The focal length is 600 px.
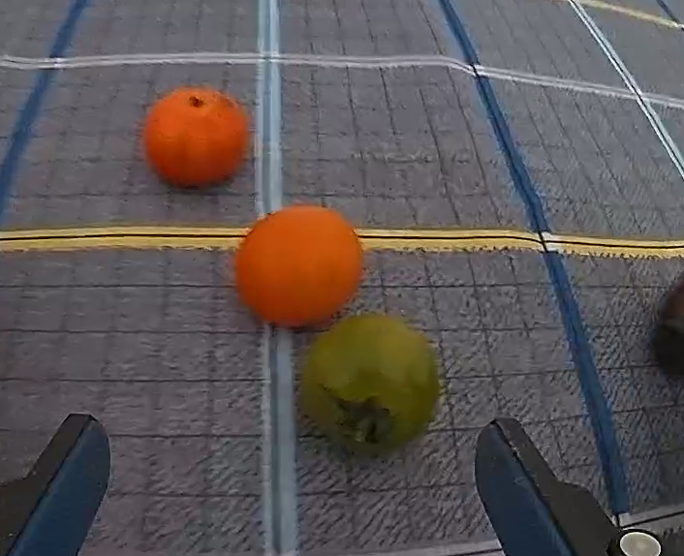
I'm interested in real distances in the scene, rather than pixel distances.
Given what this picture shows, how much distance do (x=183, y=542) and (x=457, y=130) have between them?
194 millimetres

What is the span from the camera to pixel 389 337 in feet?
0.48

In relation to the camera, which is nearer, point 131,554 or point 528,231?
point 131,554

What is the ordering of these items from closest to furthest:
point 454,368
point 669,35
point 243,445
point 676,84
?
point 243,445, point 454,368, point 676,84, point 669,35

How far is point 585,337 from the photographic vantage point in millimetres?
194

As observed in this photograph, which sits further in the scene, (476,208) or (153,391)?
(476,208)

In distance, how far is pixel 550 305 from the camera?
201mm

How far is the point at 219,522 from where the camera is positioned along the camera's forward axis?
0.14 meters

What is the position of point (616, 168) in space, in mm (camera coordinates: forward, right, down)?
(251, 128, -50)

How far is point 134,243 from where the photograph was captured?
0.626 feet

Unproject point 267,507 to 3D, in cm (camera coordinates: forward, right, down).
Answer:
(14.9, -1.9, 6.1)

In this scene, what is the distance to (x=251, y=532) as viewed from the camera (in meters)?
0.14

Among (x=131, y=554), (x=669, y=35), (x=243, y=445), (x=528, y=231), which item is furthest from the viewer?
(x=669, y=35)

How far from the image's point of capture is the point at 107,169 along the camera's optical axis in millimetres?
209

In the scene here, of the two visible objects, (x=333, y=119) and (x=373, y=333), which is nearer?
(x=373, y=333)

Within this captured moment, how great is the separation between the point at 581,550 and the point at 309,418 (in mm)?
102

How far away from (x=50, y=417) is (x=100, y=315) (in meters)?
0.04

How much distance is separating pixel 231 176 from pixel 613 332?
0.15m

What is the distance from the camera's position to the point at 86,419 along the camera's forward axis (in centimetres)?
10.0

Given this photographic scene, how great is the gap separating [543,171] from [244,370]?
15.1 centimetres

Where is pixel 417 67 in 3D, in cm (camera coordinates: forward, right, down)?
(27.1, 3.7, -10.0)

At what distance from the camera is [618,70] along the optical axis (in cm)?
30.7

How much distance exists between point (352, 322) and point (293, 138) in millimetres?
105
